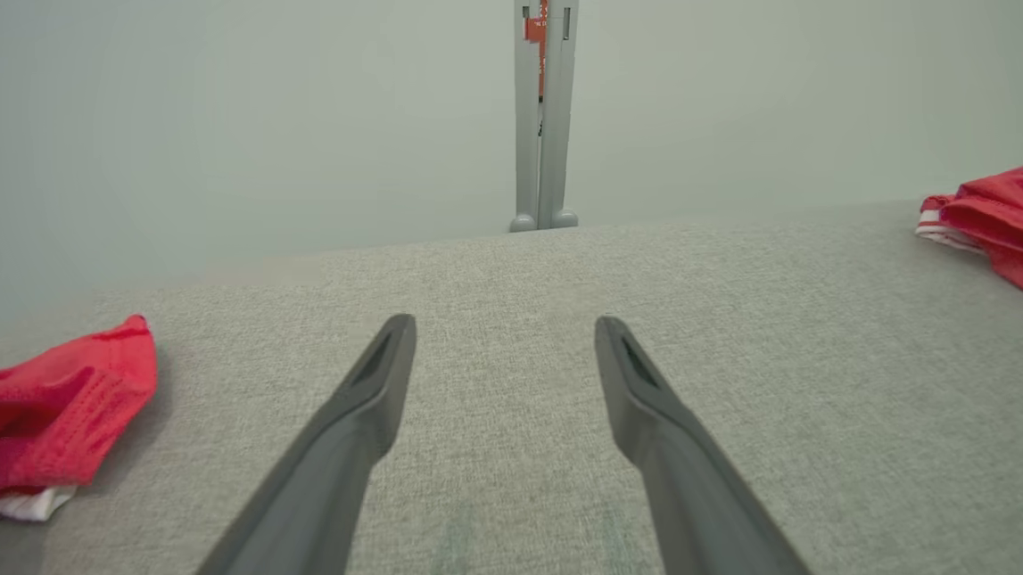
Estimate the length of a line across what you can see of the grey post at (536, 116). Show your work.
True span ~ 7.4 cm
Opposite edges: (515, 116), (570, 116)
Span in pixels = 570 - 515 = 55 px
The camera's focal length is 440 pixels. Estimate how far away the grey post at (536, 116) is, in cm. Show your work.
Depth = focal length * true span / span in pixels = 440 * 7.4 / 55 = 59.2 cm
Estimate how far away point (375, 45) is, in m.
0.49
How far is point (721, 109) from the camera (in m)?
0.61
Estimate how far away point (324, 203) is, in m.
0.59
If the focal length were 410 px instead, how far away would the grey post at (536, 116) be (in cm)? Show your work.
Depth = focal length * true span / span in pixels = 410 * 7.4 / 55 = 55.2 cm
